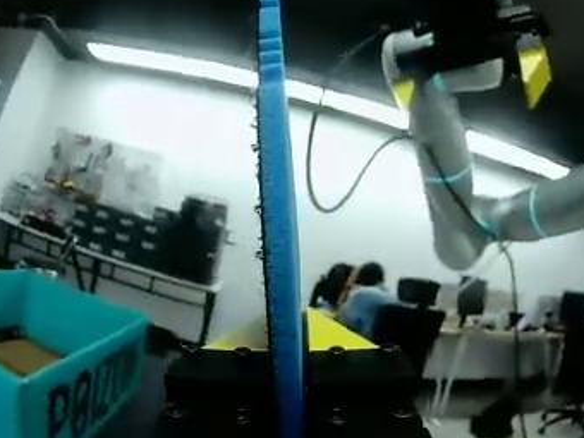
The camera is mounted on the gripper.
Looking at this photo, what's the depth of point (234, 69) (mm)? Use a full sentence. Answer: From where the picture was taken, point (234, 69) is about 2776 mm away.
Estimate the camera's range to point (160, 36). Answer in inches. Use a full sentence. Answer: Point (160, 36) has a depth from the camera of 115.7 in.
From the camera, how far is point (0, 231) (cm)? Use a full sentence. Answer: Point (0, 231) is at a depth of 280.7 cm.
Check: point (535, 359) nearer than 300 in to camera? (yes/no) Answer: Yes.
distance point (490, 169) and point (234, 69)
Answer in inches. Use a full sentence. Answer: The Euclidean distance from point (490, 169) to point (234, 69) measures 111.4 in.
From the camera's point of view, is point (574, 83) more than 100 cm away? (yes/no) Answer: Yes.
